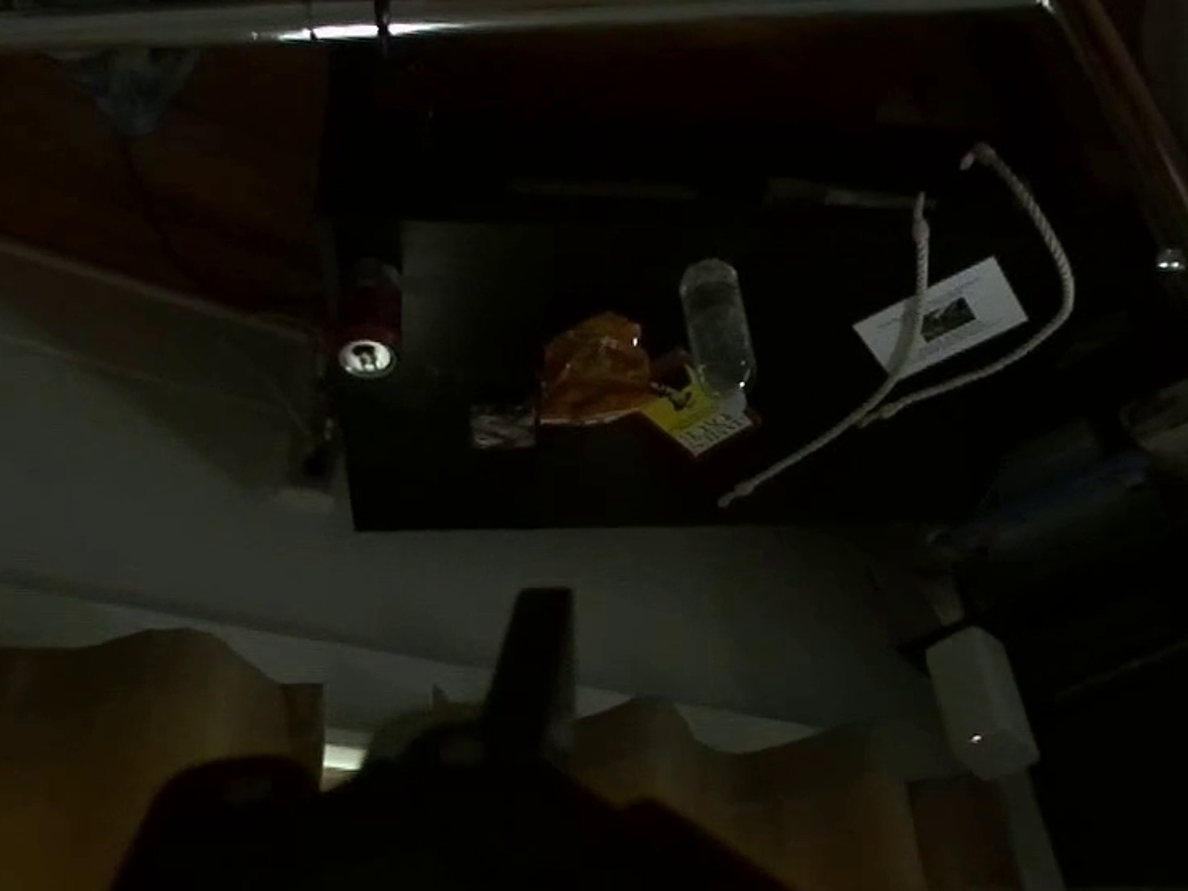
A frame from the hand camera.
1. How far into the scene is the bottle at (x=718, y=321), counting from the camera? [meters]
1.249 m.
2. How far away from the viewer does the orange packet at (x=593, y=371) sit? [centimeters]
127.7 cm.
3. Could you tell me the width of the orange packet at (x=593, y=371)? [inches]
4.9 in.
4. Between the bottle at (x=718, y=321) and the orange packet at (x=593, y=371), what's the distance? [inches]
5.8 in.
